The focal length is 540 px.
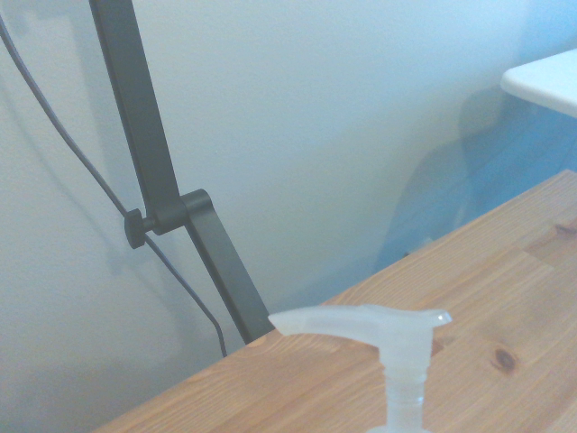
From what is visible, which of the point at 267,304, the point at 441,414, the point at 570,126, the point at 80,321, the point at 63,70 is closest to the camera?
the point at 441,414

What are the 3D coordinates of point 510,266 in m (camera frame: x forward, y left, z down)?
(0.464, -0.190, 0.037)

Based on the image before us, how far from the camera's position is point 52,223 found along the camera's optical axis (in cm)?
57.1

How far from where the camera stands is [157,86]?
22.58 inches

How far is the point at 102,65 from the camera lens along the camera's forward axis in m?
0.530

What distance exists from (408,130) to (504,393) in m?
0.595

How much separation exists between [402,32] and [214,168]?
33.6cm

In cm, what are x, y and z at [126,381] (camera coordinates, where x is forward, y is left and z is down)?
(75.0, 21.7, 21.6)

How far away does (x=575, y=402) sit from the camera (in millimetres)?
352

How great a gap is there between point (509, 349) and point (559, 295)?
0.085 metres

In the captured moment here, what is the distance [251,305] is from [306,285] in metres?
0.496

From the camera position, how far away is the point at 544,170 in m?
1.289

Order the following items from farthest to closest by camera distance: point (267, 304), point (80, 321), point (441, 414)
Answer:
point (267, 304) > point (80, 321) > point (441, 414)

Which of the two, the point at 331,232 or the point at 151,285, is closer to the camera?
the point at 151,285

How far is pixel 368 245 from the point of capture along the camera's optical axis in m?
0.977

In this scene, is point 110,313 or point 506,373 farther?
point 110,313

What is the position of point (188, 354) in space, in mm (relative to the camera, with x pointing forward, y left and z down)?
(804, 143, 194)

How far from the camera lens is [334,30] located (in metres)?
0.690

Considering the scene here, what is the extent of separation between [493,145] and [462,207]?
0.445ft

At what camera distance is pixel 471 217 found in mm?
1170

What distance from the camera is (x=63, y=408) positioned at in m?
0.702

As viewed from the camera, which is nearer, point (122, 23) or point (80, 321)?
point (122, 23)

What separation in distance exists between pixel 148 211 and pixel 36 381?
1.114 ft
